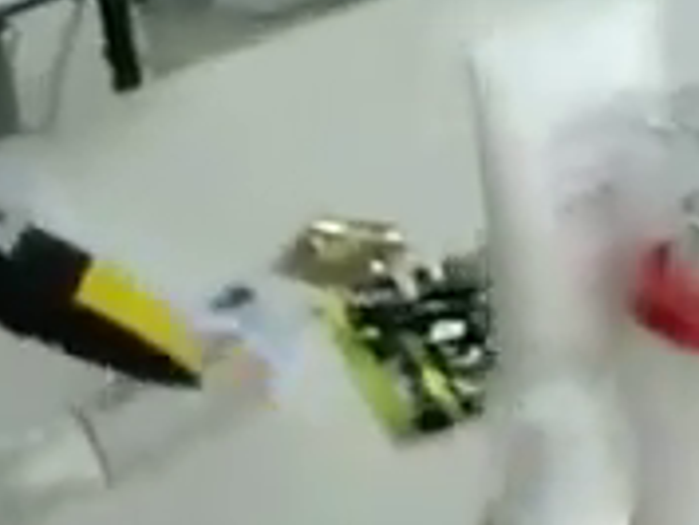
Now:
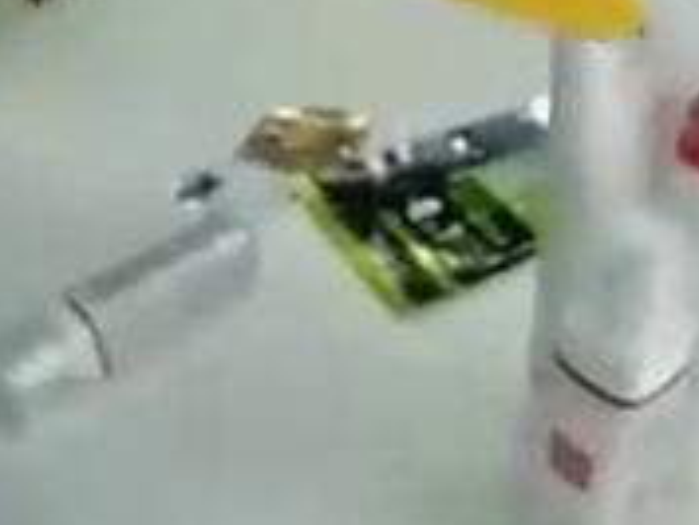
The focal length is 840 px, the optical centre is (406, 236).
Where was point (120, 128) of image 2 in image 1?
[170, 233]
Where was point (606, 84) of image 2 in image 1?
[546, 242]
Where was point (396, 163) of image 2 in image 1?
[427, 281]
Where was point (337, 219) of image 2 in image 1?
[358, 340]
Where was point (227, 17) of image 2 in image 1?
[293, 122]
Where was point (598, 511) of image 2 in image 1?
out of view
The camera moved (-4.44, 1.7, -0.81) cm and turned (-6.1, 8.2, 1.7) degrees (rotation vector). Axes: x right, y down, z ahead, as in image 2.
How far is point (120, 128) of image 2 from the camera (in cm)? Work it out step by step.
Same point in image 1: (170, 233)
Lens distortion: too large to triangulate
Depth by eye ≈ 49.2 cm
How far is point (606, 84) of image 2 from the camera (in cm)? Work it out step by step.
Same point in image 1: (546, 242)
Lens distortion: small
With the camera's turn undone = (546, 242) rotated by (6.1, -8.2, -1.7) degrees = (424, 150)
Shift in x = 424 − 606 = -182 px
Pixels from centre = 424 − 406 = 18 px
Depth = (focal length × move right − pixels from centre × move ahead) / shift = (840 × (-4.44) − 18 × (-0.81)) / (-182) = (-3729.6 − (-14.58)) / (-182) = -3715.02 / (-182) = 20.4 cm
